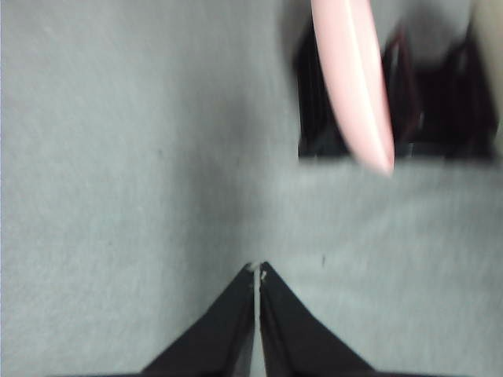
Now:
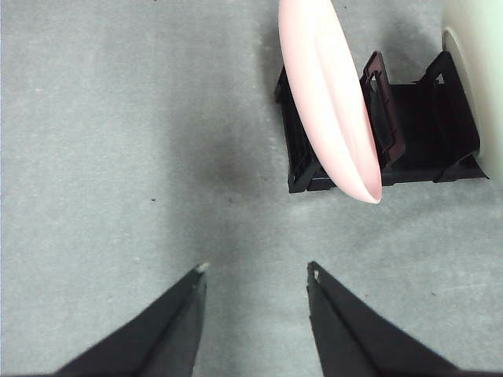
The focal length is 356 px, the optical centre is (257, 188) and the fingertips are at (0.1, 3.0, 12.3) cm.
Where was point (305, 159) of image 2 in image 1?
[319, 123]
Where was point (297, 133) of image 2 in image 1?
[313, 98]
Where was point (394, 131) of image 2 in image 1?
[412, 102]
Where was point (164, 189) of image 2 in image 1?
[172, 142]
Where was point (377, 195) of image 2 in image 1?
[391, 163]
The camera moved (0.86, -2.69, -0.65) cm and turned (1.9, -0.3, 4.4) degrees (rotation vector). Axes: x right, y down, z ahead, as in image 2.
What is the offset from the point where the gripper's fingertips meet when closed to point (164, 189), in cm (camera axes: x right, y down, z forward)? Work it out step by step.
In image 1: (172, 142)
Lens distortion: small
Without the rotation = (172, 142) rotated by (-1.9, 0.3, -4.4) degrees = (171, 161)
Parallax in y = 161 - 189 = -28 px
Pixels from centre = 161 - 188 = -27 px
Depth = (focal length * move down - pixels from centre * move ahead) / parallax = (356 * (-2.69) - (-27) * (-0.65)) / (-28) = (-957.64 - 17.55) / (-28) = -975.19 / (-28) = 34.8 cm
Right of the camera = (x - centre x) * depth / focal length = (164 - 257) * 34.8 / 356 = -9.1 cm
Down from the camera = (y - centre y) * depth / focal length = (189 - 188) * 34.8 / 356 = 0.1 cm
Offset = (right, down, depth) - fingertips = (-9.1, 0.1, 34.8) - (0.1, 3.0, 12.3) = (-9.2, -2.9, 22.5) cm
Between the fingers? no
